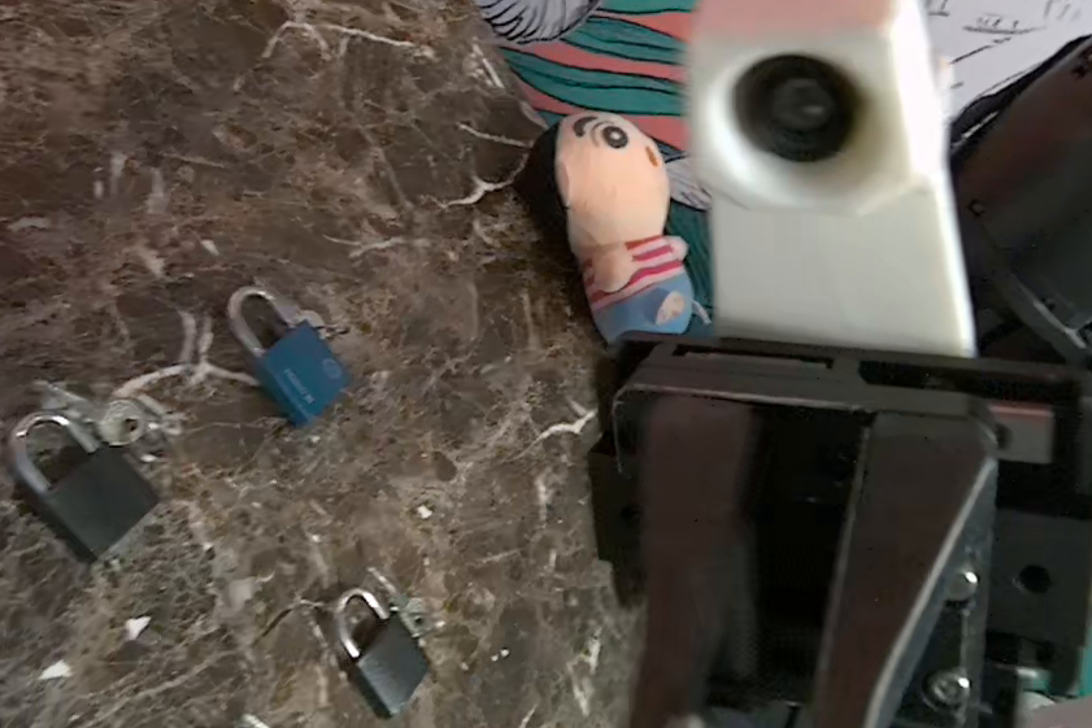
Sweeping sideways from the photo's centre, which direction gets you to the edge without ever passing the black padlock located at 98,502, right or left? right
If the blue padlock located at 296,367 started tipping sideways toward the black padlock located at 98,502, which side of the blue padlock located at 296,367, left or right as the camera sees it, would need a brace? left
